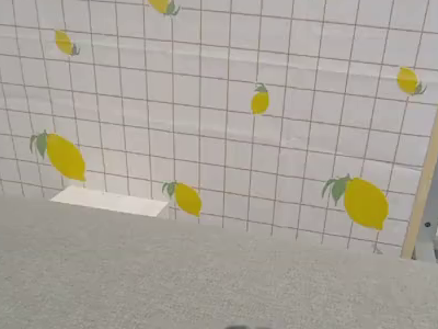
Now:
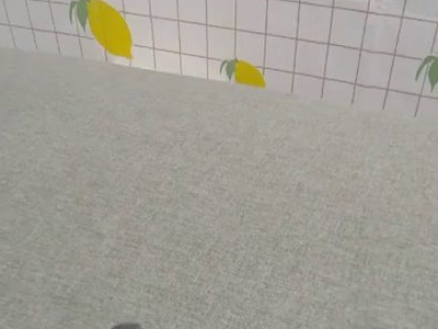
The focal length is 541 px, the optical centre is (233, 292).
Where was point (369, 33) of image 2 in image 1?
[282, 162]
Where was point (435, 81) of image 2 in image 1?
[337, 198]
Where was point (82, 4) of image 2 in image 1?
[41, 138]
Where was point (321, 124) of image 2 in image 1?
[242, 254]
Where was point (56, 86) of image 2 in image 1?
[52, 231]
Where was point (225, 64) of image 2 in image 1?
[166, 185]
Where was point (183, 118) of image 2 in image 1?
[147, 254]
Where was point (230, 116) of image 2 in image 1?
[180, 251]
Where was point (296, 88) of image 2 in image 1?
[226, 204]
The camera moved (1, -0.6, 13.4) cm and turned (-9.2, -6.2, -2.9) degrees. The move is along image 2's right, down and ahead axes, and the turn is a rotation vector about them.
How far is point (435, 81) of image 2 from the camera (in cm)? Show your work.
In image 1: (337, 198)
Lens distortion: small
With the camera's turn undone = (337, 198) rotated by (9.2, 6.2, 2.9) degrees = (412, 108)
Parallax in y = 108 - 81 = 27 px
Pixels from centre = 108 - 292 = -184 px
Depth = (focal length * move down - pixels from centre * move ahead) / parallax = (541 * (-0.6) - (-184) * 13.4) / 27 = (-324.6 - (-2465.6)) / 27 = 2141 / 27 = 79.3 cm
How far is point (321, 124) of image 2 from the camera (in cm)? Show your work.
In image 1: (242, 254)
Lens distortion: small
With the camera's turn undone = (242, 254) rotated by (9.2, 6.2, 2.9) degrees = (306, 166)
Parallax in y = 166 - 124 = 42 px
Pixels from centre = 166 - 292 = -126 px
Depth = (focal length * move down - pixels from centre * move ahead) / parallax = (541 * (-0.6) - (-126) * 13.4) / 42 = (-324.6 - (-1688.4)) / 42 = 1363.8 / 42 = 32.5 cm
